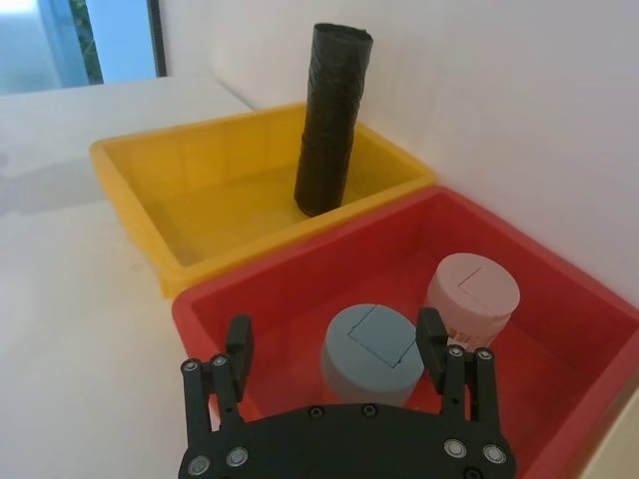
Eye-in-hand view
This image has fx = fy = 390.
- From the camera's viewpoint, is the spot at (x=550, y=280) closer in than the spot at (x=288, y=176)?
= Yes.
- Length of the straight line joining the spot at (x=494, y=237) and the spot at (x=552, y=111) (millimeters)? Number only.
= 94
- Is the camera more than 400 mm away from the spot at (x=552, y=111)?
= No.
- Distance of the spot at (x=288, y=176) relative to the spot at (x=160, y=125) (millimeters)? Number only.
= 188
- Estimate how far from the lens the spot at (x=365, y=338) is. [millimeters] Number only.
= 189
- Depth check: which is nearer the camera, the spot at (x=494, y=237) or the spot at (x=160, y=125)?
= spot at (x=494, y=237)
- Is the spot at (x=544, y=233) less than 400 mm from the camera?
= Yes.
